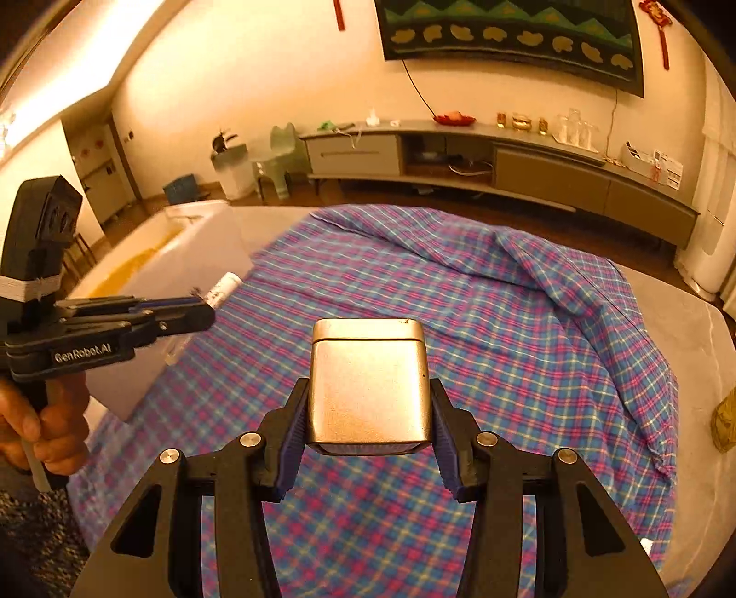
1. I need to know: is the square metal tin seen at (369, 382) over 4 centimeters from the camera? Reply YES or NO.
YES.
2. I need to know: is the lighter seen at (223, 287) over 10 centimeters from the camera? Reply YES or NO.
YES.
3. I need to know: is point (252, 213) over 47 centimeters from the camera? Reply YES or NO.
YES.
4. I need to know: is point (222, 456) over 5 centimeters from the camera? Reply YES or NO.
YES.
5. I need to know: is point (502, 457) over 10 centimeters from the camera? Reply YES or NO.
NO.
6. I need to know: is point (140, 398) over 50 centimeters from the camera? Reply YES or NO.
NO.
